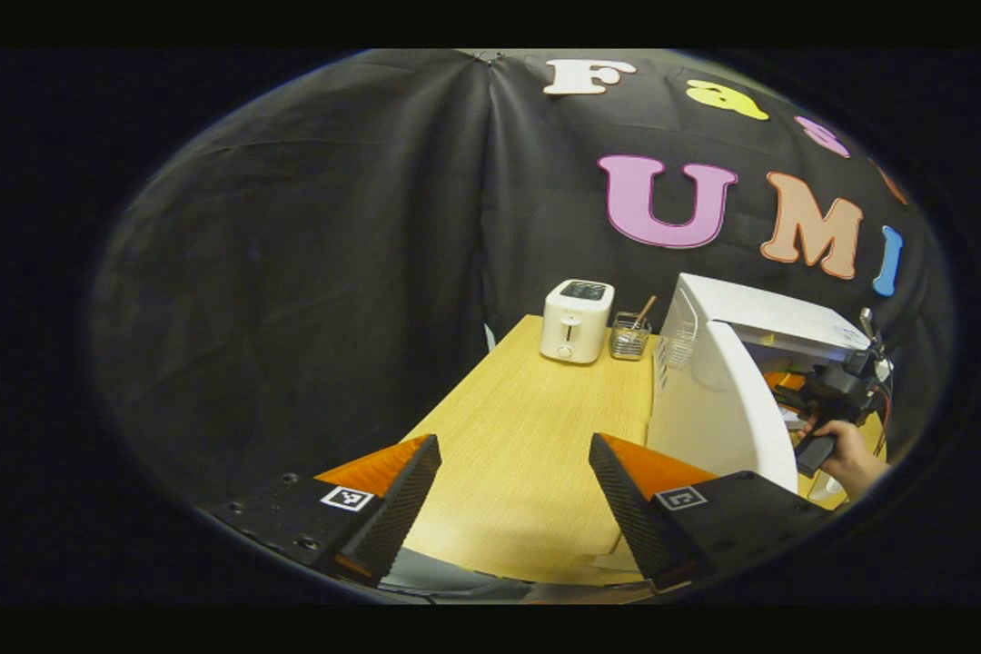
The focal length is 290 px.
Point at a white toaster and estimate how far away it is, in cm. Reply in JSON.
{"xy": [579, 302], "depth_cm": 53.0}
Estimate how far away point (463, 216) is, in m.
0.653
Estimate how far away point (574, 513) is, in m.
0.274
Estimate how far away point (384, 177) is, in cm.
43.5
